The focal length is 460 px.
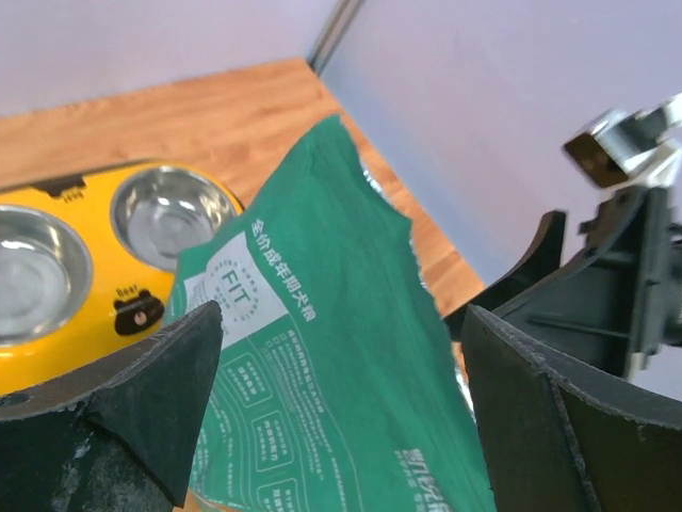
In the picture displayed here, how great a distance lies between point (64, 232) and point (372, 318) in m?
0.373

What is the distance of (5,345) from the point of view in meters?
0.387

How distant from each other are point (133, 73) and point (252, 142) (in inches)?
6.96

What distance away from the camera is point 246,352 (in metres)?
0.270

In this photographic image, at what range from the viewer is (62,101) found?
1.842 ft

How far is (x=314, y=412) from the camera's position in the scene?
249 mm

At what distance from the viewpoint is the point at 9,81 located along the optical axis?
49.2 centimetres

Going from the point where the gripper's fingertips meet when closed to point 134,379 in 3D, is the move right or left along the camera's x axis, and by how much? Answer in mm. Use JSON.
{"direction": "left", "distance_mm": 39}

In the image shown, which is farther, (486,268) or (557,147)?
(486,268)

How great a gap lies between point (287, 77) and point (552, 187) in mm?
471

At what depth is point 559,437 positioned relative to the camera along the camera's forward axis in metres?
0.081

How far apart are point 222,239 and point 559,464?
0.228 meters

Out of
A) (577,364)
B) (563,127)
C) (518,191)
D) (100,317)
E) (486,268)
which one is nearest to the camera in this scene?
(577,364)

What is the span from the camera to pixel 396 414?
216 millimetres

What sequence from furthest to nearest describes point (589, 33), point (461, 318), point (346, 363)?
point (589, 33), point (461, 318), point (346, 363)

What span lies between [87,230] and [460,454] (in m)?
0.419

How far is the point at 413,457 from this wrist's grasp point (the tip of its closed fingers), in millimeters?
105

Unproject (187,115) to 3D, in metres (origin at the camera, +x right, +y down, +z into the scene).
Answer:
(-0.217, -0.197, 0.650)

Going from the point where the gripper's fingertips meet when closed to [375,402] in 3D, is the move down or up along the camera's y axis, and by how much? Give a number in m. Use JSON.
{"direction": "down", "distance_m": 0.053}

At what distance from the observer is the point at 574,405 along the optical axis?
7.7 cm

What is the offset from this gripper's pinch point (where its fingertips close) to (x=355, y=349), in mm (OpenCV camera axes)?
(7, 27, 78)

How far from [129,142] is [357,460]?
1.676 feet

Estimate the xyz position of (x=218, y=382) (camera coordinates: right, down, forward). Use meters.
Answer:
(-0.075, 0.078, 0.285)

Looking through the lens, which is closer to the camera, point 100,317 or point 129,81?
point 100,317

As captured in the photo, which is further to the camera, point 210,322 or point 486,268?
point 486,268

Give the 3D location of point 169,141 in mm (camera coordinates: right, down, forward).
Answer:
(-228, -153, 616)

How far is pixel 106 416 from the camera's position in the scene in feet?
0.247
